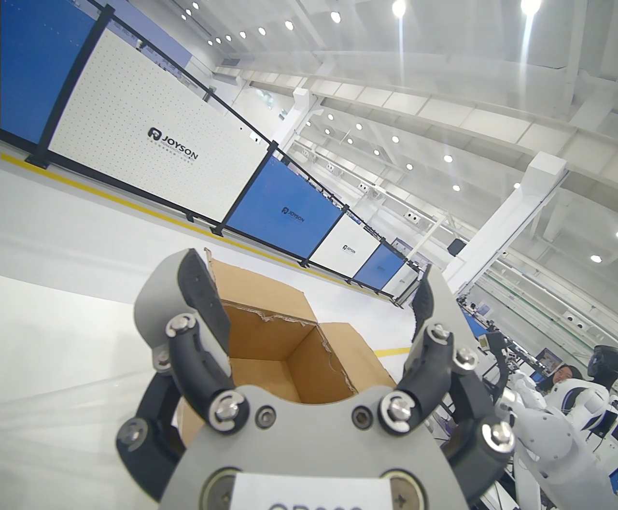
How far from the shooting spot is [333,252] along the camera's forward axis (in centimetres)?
403.2

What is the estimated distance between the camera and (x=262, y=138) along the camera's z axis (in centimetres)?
229.9

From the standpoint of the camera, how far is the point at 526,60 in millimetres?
5897

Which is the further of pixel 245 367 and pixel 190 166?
pixel 190 166

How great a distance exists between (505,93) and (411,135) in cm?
325.1

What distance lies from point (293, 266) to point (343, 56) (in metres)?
10.176

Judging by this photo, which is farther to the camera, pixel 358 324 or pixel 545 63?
pixel 545 63

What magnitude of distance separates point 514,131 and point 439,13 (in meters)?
4.204

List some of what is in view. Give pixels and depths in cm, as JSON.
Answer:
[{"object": "box", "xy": [286, 338], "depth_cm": 61.3}]

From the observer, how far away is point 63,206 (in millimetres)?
1373

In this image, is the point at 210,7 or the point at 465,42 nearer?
the point at 465,42

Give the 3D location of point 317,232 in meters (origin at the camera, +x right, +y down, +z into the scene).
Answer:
(0.049, -0.368, 3.539)

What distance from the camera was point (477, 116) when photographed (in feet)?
24.605

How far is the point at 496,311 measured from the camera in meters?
8.377

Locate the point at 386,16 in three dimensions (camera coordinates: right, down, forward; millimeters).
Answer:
(2255, -7604, 6751)

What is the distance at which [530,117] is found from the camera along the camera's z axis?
658.8cm

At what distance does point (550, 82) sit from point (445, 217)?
5027mm

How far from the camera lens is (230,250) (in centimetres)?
250.7
